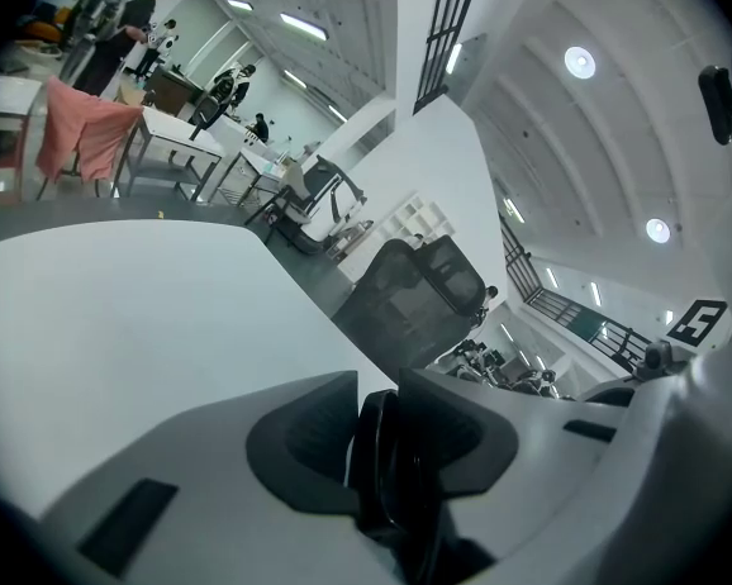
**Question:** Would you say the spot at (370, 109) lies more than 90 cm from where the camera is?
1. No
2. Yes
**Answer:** 2. Yes

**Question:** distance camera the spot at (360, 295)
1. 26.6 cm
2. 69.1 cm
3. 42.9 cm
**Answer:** 2. 69.1 cm

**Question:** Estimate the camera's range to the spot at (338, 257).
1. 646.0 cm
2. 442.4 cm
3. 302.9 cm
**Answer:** 3. 302.9 cm

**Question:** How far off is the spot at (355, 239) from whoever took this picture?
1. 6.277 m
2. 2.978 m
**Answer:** 2. 2.978 m

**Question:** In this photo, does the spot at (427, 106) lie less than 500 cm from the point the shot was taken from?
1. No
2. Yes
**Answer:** 2. Yes

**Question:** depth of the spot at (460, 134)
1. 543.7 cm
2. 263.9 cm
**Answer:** 2. 263.9 cm

